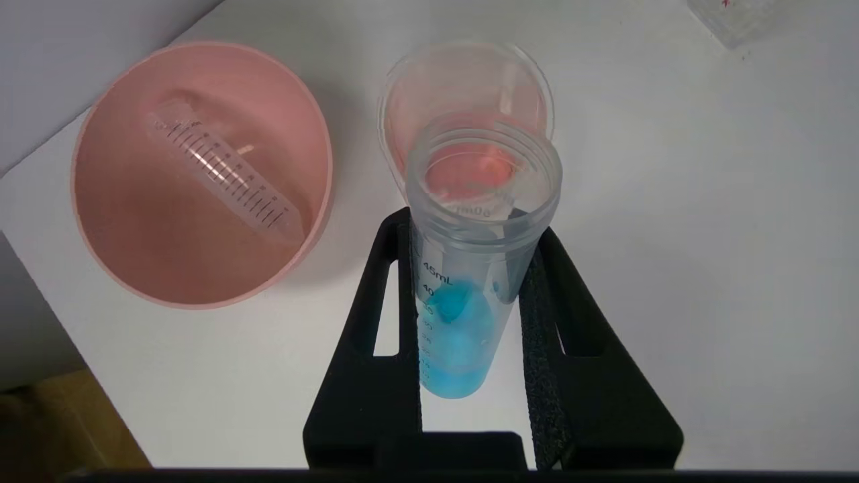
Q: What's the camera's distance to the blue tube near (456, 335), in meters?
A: 0.123 meters.
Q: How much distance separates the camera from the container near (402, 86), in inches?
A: 8.2 inches.
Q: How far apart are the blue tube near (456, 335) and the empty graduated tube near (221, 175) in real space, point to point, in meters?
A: 0.198 meters.
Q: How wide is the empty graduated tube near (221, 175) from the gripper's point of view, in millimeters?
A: 27 millimeters.
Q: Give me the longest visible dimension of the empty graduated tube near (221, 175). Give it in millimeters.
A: 109 millimeters.
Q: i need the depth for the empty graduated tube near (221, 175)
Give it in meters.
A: 0.257 meters.
